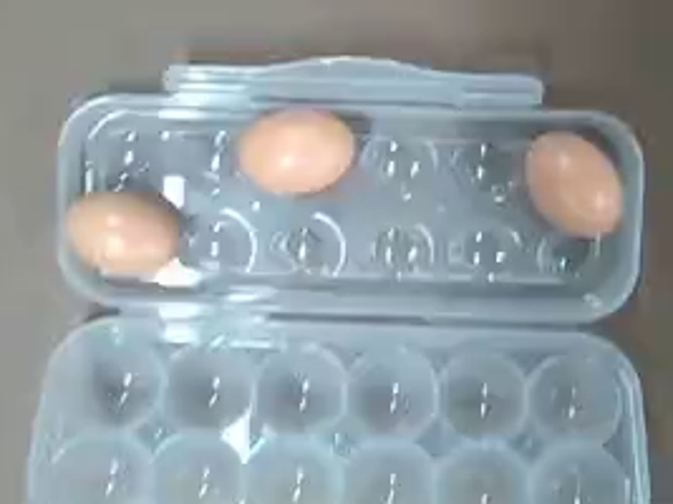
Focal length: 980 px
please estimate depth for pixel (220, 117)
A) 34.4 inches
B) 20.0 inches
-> B)
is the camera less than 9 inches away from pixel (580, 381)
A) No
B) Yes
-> A)
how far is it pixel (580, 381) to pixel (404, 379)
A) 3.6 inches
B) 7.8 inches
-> A)
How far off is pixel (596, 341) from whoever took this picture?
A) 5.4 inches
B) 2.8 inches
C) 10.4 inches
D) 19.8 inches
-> D)
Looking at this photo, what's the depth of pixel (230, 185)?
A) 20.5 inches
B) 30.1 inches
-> A)
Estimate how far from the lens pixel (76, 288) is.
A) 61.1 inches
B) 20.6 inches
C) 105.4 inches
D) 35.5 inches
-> B)
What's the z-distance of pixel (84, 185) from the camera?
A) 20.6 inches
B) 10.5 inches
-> A)
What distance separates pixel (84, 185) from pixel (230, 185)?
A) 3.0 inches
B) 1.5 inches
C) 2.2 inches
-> A)
